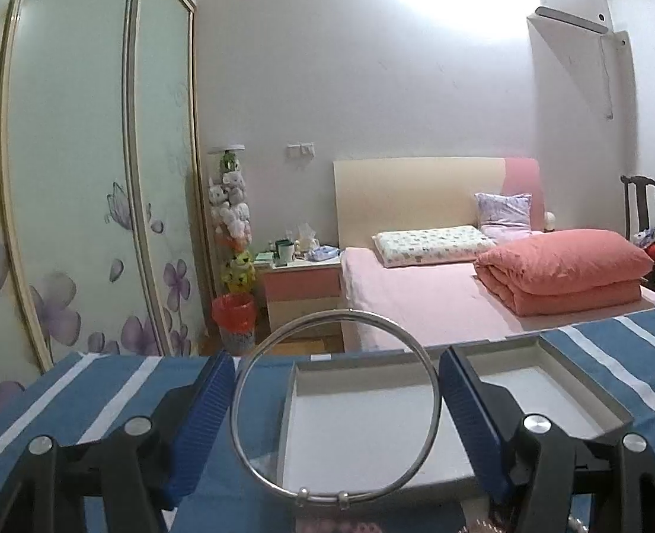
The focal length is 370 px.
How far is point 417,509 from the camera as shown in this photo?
0.763 ft

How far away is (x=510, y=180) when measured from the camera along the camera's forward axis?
7.300 feet

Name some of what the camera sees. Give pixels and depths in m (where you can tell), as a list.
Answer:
- bed (428, 291): 1.555 m
- blue striped cloth (43, 409): 0.351 m
- shallow grey tray (585, 392): 0.309 m
- thin silver bangle (245, 368)

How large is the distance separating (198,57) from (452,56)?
1729 mm

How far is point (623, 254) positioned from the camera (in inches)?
43.98

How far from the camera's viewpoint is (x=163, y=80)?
1.657 m

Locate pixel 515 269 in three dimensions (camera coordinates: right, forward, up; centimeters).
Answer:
(71.1, 125.0, -1.4)

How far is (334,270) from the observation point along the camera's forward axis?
206.0cm

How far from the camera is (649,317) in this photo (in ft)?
1.505

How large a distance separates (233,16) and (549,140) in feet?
7.984

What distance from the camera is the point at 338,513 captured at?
23.2 centimetres

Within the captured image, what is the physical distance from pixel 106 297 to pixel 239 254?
1.065 meters

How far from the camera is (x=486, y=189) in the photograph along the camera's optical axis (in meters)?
2.236

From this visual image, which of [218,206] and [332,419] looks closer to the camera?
[332,419]

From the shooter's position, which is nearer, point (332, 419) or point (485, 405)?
point (485, 405)

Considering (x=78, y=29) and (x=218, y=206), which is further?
(x=218, y=206)

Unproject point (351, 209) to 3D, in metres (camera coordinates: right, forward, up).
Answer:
(0.148, 2.268, 0.359)

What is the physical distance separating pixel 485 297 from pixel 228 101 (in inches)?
75.71
